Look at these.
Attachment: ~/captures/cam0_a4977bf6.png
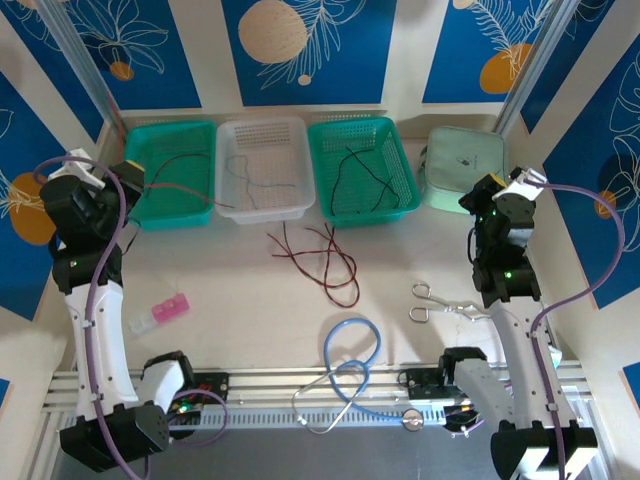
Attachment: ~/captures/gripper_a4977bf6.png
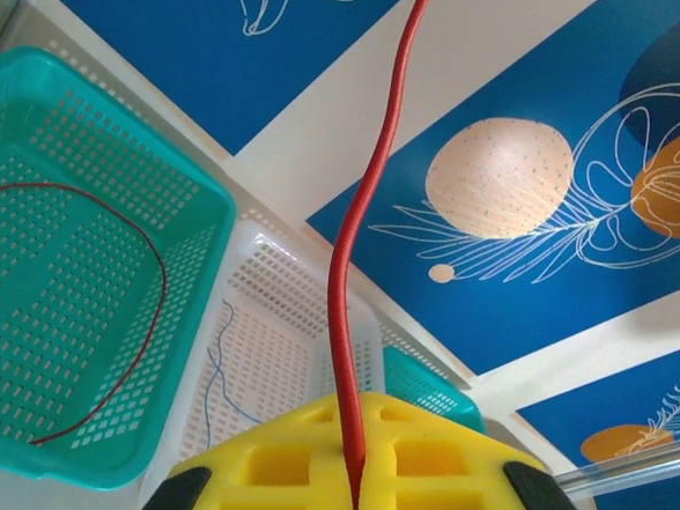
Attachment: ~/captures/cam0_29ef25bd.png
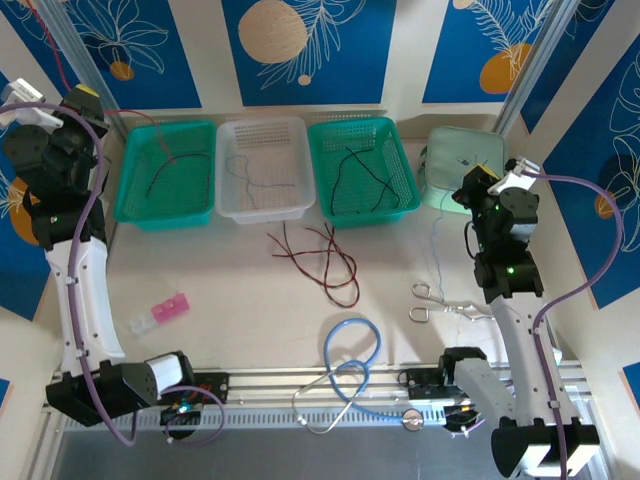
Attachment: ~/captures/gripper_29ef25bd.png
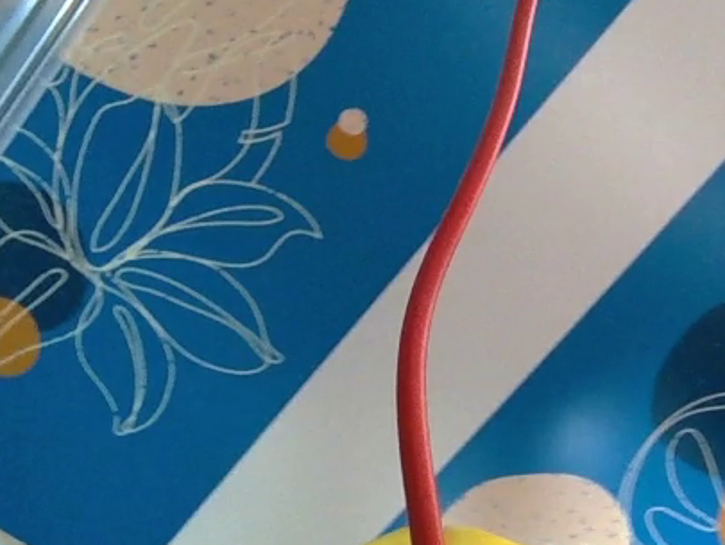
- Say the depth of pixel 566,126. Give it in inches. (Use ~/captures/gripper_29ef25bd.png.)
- That's 18.4 in.
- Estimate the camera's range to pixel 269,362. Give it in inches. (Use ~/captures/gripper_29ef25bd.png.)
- That's 20.2 in.
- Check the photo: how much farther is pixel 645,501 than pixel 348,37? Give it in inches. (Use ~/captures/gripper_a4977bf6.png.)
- Just about 15.1 in.
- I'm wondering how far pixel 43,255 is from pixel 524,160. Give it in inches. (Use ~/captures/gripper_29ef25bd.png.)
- My estimate is 13.0 in.
